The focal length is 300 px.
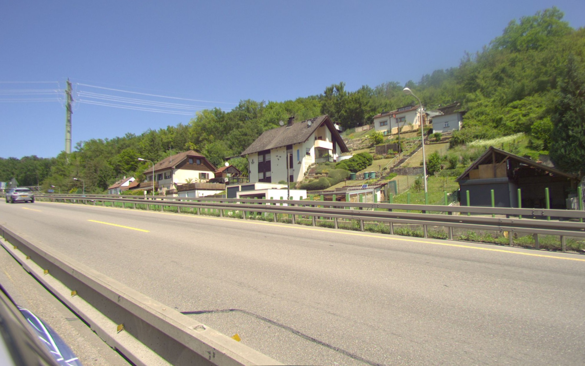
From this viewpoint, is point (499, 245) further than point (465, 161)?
No

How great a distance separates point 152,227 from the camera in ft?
38.0

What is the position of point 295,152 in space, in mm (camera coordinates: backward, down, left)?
(-44563, -4281, -1063)

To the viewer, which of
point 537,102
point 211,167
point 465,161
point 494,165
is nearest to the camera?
point 494,165

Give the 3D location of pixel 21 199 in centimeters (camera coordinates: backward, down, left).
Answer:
(-2952, 165, 2588)

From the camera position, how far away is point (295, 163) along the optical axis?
146 ft

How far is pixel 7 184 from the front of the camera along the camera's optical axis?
175 feet

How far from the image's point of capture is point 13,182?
158ft

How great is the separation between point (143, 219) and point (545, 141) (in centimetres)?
4090

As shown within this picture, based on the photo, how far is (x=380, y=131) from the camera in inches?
2614

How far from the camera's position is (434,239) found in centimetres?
828

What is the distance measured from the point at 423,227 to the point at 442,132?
1942 inches

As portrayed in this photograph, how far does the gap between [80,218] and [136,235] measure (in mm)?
8415

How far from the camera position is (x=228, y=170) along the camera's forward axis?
2453 inches

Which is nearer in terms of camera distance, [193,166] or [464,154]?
[464,154]

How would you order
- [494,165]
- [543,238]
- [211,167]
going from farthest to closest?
[211,167]
[494,165]
[543,238]

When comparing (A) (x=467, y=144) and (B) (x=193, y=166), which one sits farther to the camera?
(B) (x=193, y=166)

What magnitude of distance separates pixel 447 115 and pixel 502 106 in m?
10.3

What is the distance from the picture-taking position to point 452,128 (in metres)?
52.2

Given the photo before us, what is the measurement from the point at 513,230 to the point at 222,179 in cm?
4879

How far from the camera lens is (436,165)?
35.1 metres

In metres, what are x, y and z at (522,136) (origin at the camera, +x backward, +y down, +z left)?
(-39.04, -5.69, -30.14)

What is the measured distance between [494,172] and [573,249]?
16587 millimetres
